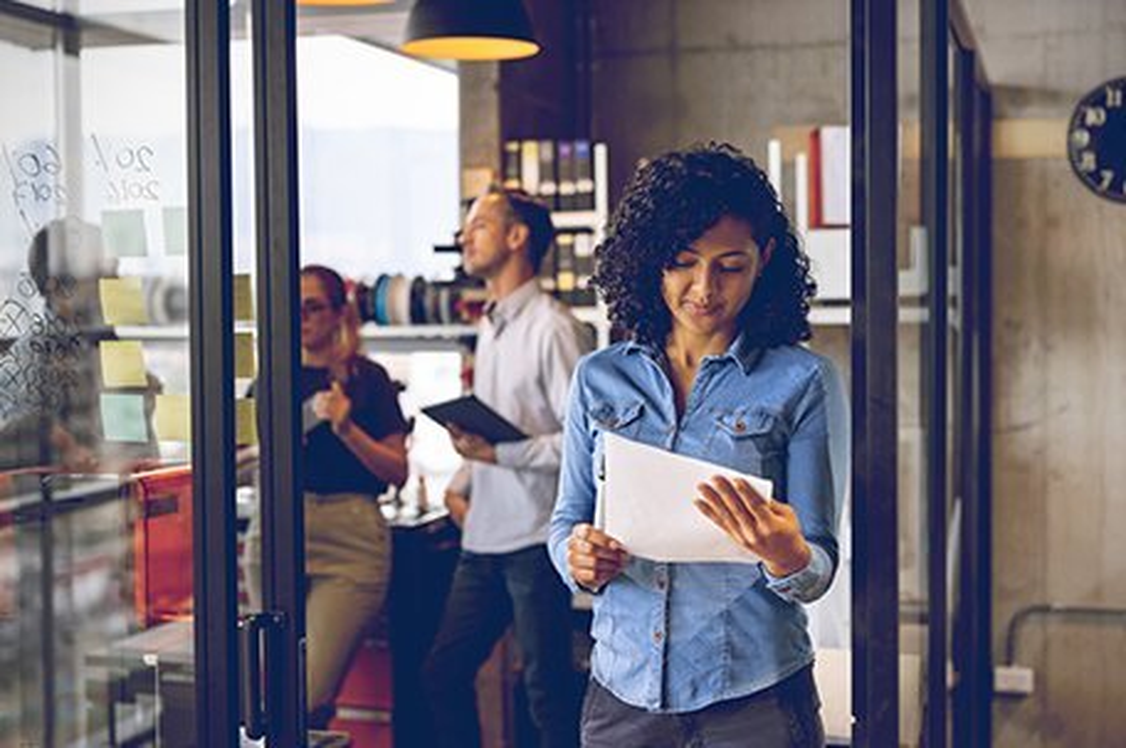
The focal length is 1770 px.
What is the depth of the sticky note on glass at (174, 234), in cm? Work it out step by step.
Edges: (173, 207), (175, 256)
Actual span ≈ 6.6 cm
Apparent span = sqrt((175 - 173)^2 + (256 - 207)^2) = 49 px
Distance from the camera = focal length * actual span / apparent span = 1770 * 6.6 / 49 = 238.4 cm
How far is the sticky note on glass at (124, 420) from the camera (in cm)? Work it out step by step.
Edges: (124, 392), (124, 443)
Actual span ≈ 7.1 cm
Apparent span = 443 - 392 = 51 px
Distance from the camera = focal length * actual span / apparent span = 1770 * 7.1 / 51 = 246.4 cm
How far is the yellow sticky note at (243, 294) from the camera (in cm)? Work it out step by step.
Edges: (243, 273), (244, 320)
Actual span ≈ 6.5 cm
Apparent span = sqrt((244 - 243)^2 + (320 - 273)^2) = 47 px
Distance from the camera = focal length * actual span / apparent span = 1770 * 6.5 / 47 = 244.8 cm
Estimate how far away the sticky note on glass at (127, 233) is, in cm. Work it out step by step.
Edges: (124, 209), (124, 257)
Actual span ≈ 6.7 cm
Apparent span = 257 - 209 = 48 px
Distance from the camera = focal length * actual span / apparent span = 1770 * 6.7 / 48 = 247.1 cm
